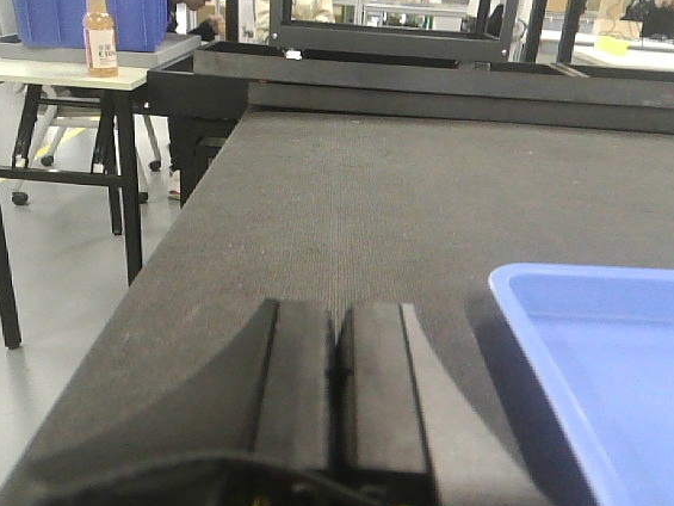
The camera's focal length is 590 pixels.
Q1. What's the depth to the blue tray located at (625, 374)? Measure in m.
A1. 0.383

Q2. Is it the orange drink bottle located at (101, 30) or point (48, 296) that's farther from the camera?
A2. point (48, 296)

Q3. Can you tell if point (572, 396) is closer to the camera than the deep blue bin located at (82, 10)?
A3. Yes

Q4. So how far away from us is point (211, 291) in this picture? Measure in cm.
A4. 43.4

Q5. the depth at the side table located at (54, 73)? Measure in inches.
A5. 49.6

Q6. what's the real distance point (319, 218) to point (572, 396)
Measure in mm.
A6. 317

